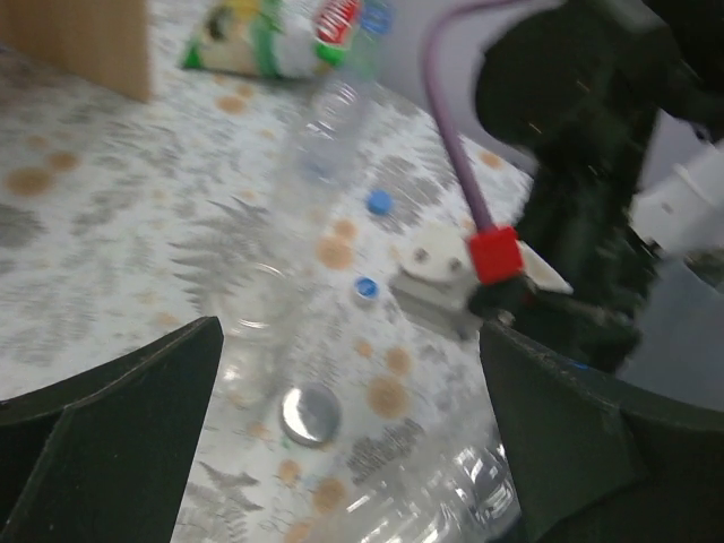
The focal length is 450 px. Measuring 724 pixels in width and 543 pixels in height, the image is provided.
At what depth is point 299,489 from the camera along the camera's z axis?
35.6 cm

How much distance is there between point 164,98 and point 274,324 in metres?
0.344

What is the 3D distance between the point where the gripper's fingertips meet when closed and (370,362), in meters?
0.302

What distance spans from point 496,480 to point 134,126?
550 millimetres

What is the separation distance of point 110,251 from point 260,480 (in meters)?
0.254

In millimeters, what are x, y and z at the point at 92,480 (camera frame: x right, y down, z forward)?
(-47, 37, 78)

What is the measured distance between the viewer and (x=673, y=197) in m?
0.423

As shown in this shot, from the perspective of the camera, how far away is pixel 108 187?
461 millimetres

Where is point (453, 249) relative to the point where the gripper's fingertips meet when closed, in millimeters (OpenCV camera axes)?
(46, -30, 48)

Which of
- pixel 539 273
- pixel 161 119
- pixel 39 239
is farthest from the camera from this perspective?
pixel 161 119

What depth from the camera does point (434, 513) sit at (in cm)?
37.9

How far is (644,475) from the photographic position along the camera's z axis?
0.065 metres

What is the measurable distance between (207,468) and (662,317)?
64.1 cm

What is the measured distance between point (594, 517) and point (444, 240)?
0.456 feet

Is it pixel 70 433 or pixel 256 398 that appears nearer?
pixel 70 433

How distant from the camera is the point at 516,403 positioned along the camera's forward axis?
116 millimetres

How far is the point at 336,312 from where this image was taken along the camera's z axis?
46.3cm

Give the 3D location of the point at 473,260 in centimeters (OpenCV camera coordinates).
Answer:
(4.7, -0.6, 17.4)

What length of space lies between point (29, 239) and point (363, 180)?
0.377 m

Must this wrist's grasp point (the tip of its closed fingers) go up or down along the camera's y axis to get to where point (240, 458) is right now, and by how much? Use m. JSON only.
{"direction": "down", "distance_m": 0.129}

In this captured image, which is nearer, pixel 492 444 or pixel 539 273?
pixel 539 273

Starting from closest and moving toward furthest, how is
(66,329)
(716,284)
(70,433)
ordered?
(70,433) < (66,329) < (716,284)

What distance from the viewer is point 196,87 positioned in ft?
1.953

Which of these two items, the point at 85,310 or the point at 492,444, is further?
the point at 492,444

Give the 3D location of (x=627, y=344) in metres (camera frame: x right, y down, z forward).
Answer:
(0.161, 0.040, 0.259)

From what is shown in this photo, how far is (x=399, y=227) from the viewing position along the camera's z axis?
565 millimetres

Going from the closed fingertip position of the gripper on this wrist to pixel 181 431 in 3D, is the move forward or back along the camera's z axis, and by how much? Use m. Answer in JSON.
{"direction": "back", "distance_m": 0.031}
